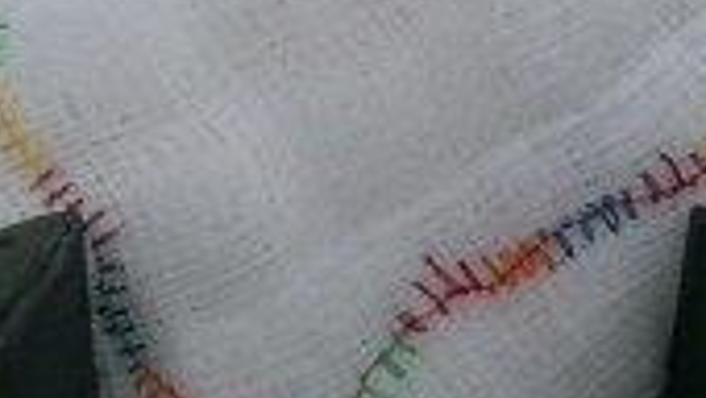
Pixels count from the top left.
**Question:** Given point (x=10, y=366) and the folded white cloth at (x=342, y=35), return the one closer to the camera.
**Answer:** point (x=10, y=366)

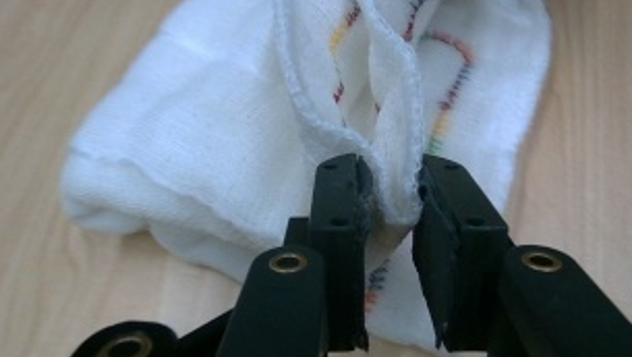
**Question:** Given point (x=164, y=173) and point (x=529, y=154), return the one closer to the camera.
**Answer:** point (x=164, y=173)

